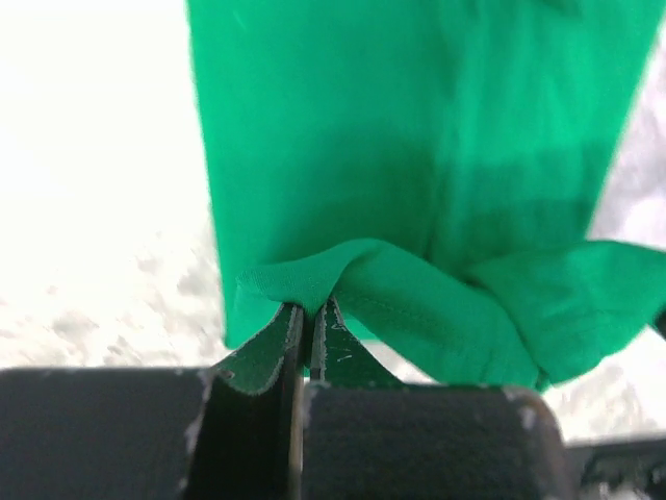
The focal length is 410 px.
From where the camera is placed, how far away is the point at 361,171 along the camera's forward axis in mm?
213

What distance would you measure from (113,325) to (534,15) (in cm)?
27.5

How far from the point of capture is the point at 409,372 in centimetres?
30.1

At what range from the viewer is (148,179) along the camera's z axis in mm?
200

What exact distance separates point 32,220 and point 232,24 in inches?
5.38

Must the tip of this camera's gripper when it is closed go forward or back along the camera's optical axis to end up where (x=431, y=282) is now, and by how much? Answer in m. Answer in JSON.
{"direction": "forward", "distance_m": 0.045}

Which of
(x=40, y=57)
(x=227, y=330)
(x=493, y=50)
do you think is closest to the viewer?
(x=40, y=57)

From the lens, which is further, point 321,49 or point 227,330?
point 227,330

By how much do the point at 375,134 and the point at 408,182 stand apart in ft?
0.110

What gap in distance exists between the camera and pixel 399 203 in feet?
0.742

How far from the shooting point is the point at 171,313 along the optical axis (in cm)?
24.1

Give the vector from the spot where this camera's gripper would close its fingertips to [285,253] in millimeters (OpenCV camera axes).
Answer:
(-20, -17, 81)

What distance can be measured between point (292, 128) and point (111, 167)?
0.291ft

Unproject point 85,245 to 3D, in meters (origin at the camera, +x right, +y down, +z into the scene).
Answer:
(-0.128, -0.004, 0.211)

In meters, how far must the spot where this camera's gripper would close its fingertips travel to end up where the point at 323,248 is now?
0.085

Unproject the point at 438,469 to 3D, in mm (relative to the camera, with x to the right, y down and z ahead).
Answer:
(8, 16, 29)

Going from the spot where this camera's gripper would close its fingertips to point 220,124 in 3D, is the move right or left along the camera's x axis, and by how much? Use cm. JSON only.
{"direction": "left", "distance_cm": 4.6}

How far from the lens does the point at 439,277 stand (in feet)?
0.657

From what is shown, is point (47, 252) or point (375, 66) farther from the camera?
point (47, 252)

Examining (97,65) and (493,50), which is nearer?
(97,65)

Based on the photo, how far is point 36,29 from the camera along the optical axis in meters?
0.162

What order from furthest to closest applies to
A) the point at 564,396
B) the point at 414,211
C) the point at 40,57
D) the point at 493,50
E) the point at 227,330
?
the point at 564,396 > the point at 227,330 > the point at 414,211 > the point at 493,50 > the point at 40,57

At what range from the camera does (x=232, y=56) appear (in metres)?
0.176

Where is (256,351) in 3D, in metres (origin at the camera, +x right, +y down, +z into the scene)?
(-0.016, 0.022, 0.090)

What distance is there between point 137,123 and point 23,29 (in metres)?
0.051

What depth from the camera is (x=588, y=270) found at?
0.190 meters
